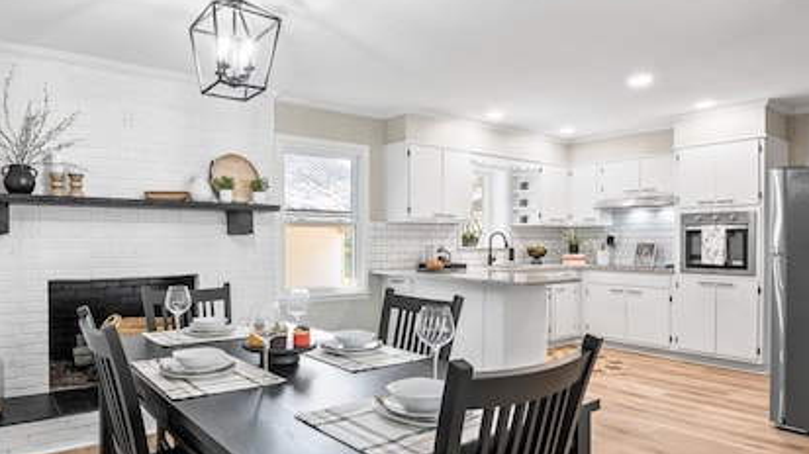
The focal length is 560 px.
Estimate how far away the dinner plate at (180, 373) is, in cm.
188.9
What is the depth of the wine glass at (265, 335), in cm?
216.7
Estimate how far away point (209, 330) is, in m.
2.568
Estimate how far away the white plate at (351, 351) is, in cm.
218.8
